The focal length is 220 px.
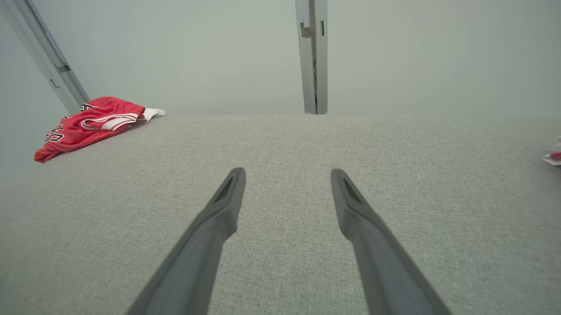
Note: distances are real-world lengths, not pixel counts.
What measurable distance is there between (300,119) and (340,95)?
32.9 cm

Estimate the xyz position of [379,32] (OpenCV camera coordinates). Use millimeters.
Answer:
(259, -323, 551)

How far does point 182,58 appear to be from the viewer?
73.1 centimetres

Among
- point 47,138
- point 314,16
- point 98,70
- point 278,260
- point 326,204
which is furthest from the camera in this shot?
point 98,70

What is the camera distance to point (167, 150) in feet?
1.18

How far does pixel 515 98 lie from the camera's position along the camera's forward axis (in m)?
0.55

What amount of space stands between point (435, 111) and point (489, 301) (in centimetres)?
62.5

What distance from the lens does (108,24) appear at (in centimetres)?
72.1

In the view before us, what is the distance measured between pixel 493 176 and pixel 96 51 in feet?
3.87

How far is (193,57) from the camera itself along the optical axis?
71.9cm

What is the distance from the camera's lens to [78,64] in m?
0.85

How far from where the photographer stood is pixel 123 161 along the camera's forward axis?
35.5cm

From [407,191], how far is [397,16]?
0.51 metres

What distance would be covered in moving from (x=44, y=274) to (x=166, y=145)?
22.5cm

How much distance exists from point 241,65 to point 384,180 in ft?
2.00

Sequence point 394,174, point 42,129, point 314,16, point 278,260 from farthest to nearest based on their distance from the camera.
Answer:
1. point 42,129
2. point 314,16
3. point 394,174
4. point 278,260

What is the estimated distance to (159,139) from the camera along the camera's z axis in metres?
0.40

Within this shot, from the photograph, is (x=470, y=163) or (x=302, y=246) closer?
(x=302, y=246)

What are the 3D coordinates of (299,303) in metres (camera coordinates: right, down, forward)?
(0.014, 0.107, 0.155)

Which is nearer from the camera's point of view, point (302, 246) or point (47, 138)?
point (302, 246)

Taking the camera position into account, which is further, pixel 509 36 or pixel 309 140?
pixel 509 36

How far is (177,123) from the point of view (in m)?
0.47

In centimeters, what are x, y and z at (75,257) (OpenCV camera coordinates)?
(-21.7, 10.6, 21.8)
